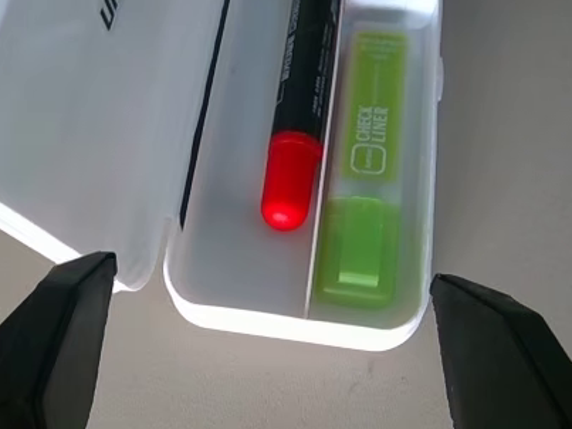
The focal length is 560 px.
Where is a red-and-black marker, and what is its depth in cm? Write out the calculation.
Position in the image: (301, 110)
Edges: (279, 82), (330, 90)
Span in pixels = √((330 - 279)² + (90 - 82)²) = 52 px
True span ≈ 1.9 cm
Distance = focal length × true span / span in pixels = 560 × 1.9 / 52 = 20.5 cm
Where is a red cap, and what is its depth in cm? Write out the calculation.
Position in the image: (295, 152)
Edges: (284, 230), (298, 132)
Span in pixels = √((298 - 284)² + (230 - 132)²) = 99 px
True span ≈ 3.4 cm
Distance = focal length × true span / span in pixels = 560 × 3.4 / 99 = 19.2 cm
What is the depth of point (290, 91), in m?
0.198
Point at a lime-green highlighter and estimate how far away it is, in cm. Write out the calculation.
Position in the image: (361, 213)
Edges: (331, 164), (397, 171)
Span in pixels = √((397 - 331)² + (171 - 164)²) = 66 px
True span ≈ 2.3 cm
Distance = focal length × true span / span in pixels = 560 × 2.3 / 66 = 19.5 cm
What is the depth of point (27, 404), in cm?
7.5
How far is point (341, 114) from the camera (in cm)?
20.0
